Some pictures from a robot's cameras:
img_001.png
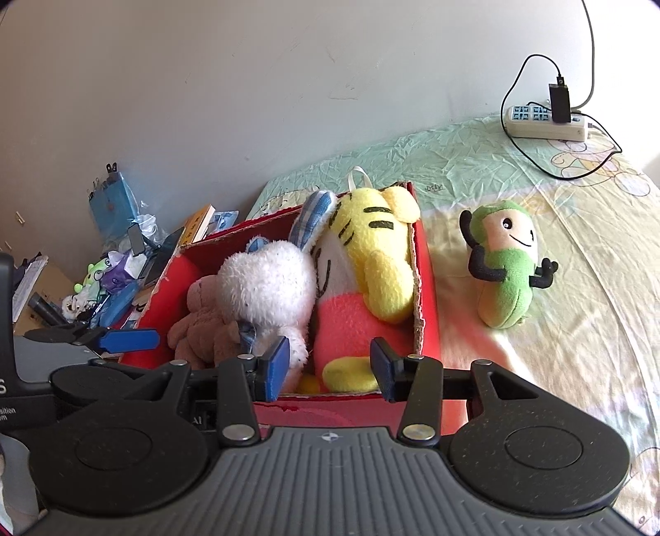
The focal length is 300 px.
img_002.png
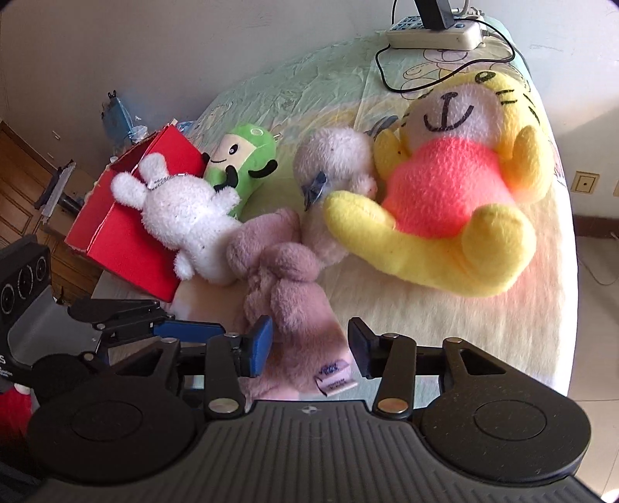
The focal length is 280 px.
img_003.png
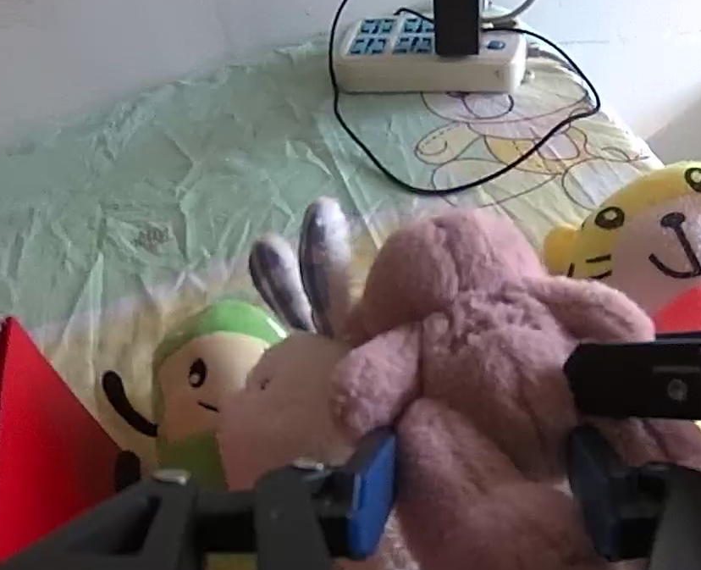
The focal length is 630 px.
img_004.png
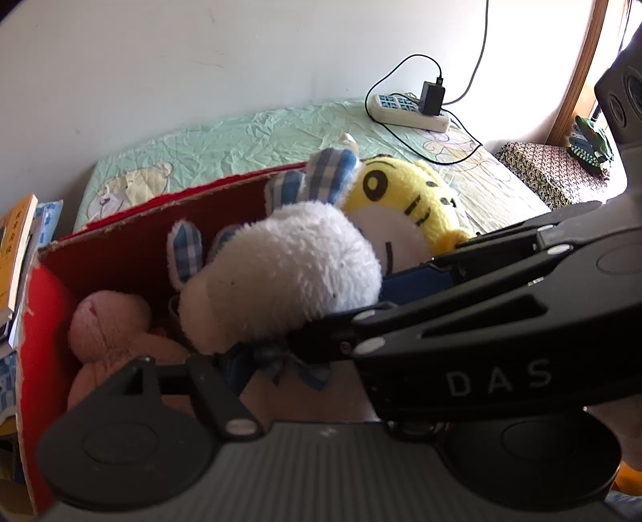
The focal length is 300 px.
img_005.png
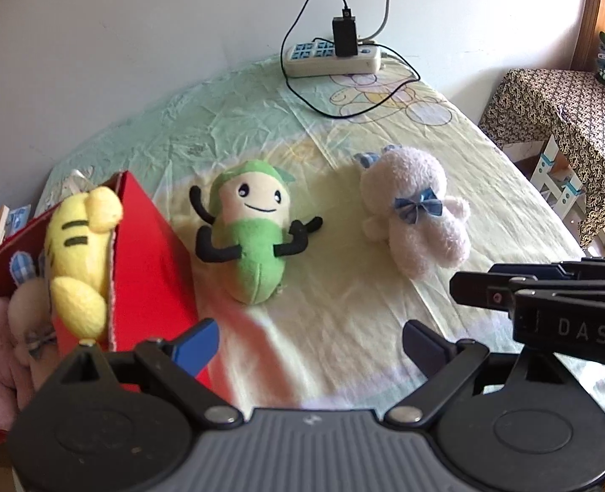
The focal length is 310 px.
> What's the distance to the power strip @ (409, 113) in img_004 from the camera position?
53.0 centimeters
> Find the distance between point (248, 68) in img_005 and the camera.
55.2 centimeters
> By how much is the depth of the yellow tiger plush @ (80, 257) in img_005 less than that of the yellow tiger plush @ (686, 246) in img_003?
11.3 centimeters
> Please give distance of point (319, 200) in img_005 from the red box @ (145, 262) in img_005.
19.1 centimeters
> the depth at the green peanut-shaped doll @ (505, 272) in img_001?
23.5 centimeters
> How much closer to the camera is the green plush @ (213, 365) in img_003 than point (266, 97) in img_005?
19.3 centimeters
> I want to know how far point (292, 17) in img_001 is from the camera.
46.2 centimeters
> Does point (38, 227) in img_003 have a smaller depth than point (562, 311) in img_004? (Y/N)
N
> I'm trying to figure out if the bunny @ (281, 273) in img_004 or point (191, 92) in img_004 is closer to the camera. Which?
The bunny @ (281, 273) in img_004
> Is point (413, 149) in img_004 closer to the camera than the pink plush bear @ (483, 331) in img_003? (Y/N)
N
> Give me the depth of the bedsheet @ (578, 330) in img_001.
21.7 centimeters
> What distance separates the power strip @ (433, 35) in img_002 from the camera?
31.2 centimeters
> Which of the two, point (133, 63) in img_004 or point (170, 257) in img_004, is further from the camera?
Point (133, 63) in img_004
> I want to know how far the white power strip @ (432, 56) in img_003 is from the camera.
50.6 centimeters
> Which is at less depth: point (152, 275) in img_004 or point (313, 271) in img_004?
Point (313, 271) in img_004
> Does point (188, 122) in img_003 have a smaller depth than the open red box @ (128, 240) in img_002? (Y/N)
N
